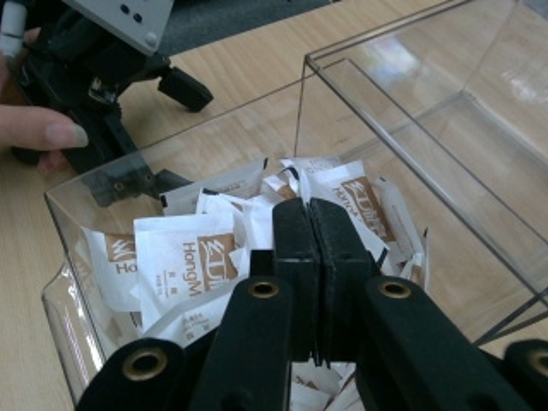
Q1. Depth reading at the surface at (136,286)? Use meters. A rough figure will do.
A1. 0.18

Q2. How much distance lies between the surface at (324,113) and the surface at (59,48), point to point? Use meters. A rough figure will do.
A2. 0.14

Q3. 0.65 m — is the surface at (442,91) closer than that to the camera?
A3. yes

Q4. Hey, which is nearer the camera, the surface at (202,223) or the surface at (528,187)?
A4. surface at (202,223)

